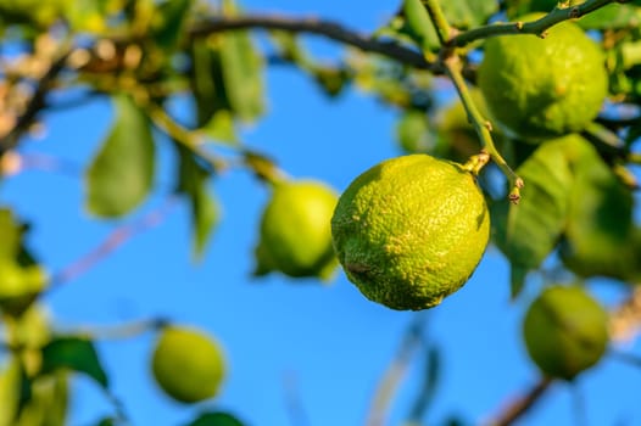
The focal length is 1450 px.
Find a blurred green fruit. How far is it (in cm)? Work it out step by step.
Position in the image: (544, 82)
Edges: (480, 89), (607, 74)
Size in the image = √((607 - 480)² + (89 - 74)²) = 128 px
Physical size ≈ 5.9 cm
Depth = focal length × physical size / size in the image = 1450 × 5.9 / 128 = 66.8 cm
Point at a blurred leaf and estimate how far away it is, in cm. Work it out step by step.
Position in the image: (535, 209)
Edges: (513, 295), (563, 138)
Size in the image = √((563 - 513)² + (295 - 138)²) = 165 px
Physical size ≈ 8.5 cm
Depth = focal length × physical size / size in the image = 1450 × 8.5 / 165 = 74.7 cm
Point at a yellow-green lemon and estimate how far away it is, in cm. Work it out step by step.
Position in the image: (411, 230)
Edges: (351, 280), (474, 177)
Size in the image = √((474 - 351)² + (280 - 177)²) = 160 px
Physical size ≈ 6.4 cm
Depth = focal length × physical size / size in the image = 1450 × 6.4 / 160 = 58.0 cm
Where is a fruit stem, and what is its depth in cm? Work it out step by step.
Position in the image: (481, 125)
Edges: (447, 57), (518, 201)
Size in the image = √((518 - 447)² + (201 - 57)²) = 161 px
Physical size ≈ 6.6 cm
Depth = focal length × physical size / size in the image = 1450 × 6.6 / 161 = 59.4 cm
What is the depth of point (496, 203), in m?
0.733
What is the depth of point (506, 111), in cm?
67.2
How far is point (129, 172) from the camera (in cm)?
103.1
